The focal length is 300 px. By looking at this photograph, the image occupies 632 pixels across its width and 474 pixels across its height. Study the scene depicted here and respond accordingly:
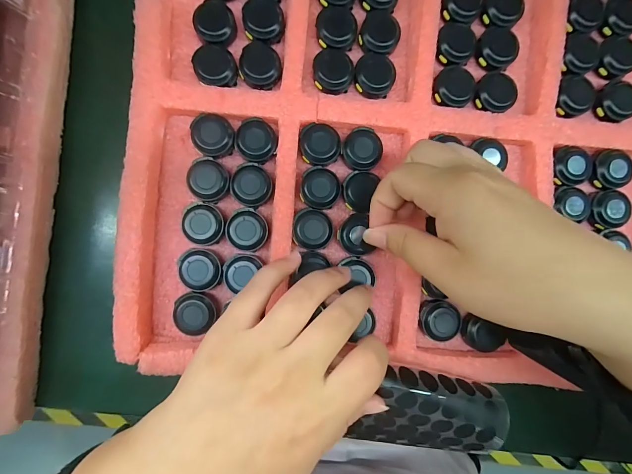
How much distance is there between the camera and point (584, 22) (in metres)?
0.231

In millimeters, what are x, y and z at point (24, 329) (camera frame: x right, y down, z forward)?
(-201, 64, 209)

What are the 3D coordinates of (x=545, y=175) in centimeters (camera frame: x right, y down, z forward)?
(17.2, -4.6, 22.8)

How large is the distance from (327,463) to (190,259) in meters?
0.214

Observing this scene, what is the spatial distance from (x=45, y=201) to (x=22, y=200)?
12mm

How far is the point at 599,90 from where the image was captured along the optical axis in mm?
232

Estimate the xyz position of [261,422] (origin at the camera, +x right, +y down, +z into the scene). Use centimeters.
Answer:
(-2.5, 8.4, 13.8)

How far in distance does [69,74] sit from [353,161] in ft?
0.725

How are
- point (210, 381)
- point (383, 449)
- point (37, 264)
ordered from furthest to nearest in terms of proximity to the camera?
point (383, 449), point (37, 264), point (210, 381)

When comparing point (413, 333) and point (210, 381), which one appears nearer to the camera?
point (210, 381)

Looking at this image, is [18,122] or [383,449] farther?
[383,449]

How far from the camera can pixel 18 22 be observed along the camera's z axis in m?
0.197

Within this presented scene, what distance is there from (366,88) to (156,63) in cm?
14.7

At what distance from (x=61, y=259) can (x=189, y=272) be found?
110 mm

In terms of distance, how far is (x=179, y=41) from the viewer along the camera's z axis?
22.3cm

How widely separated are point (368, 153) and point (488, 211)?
0.108m

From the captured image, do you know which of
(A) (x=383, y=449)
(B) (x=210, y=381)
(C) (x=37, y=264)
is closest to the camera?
(B) (x=210, y=381)

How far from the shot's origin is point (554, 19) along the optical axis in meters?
0.226

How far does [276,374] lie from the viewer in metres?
0.146

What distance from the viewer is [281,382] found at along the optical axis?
144mm

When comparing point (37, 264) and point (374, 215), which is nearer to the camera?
point (374, 215)

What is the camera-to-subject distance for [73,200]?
238 millimetres

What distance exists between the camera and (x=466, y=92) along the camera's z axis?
0.739 ft
